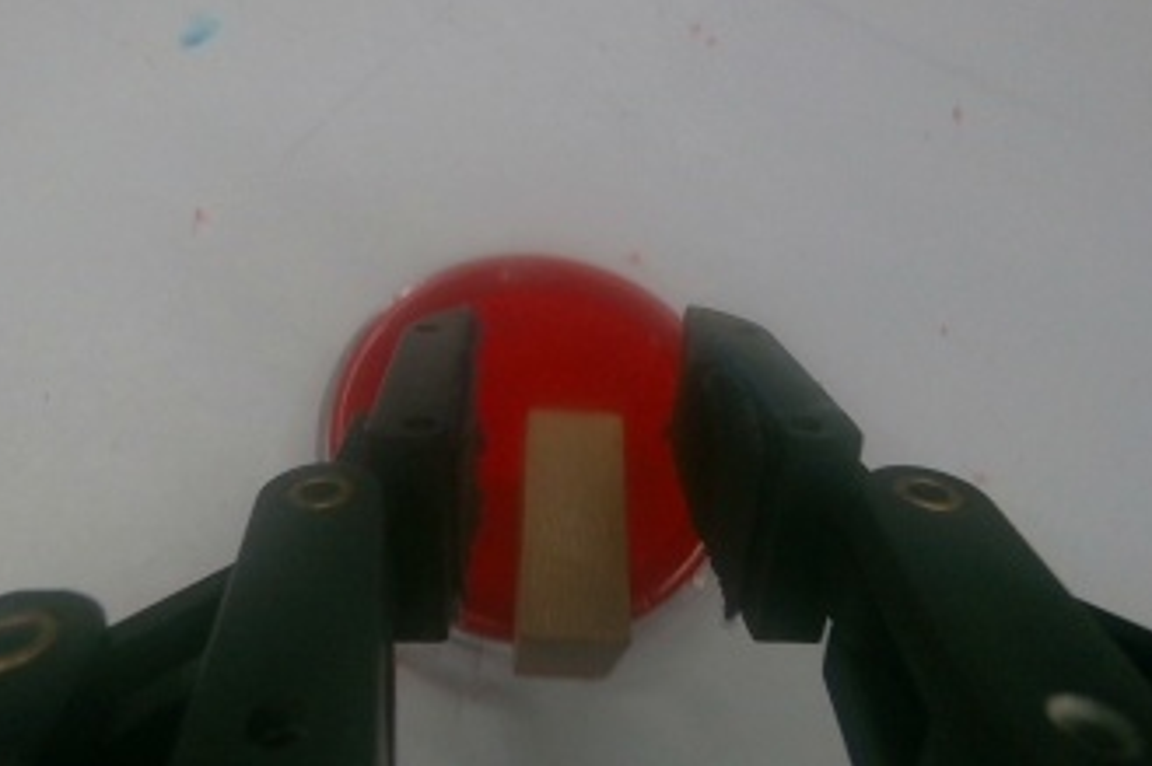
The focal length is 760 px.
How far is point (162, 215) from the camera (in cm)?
17.5
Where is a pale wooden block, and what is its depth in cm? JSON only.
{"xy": [572, 536], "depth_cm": 9.3}
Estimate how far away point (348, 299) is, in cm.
16.9
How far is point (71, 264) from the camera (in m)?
0.168
